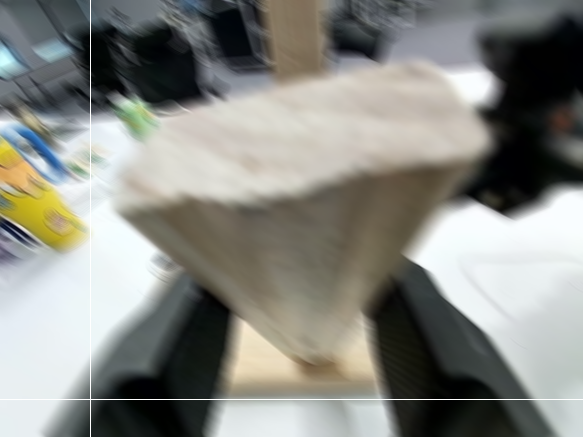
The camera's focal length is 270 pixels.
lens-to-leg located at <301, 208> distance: 4.0 cm.
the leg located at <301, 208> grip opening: 4.5 cm.
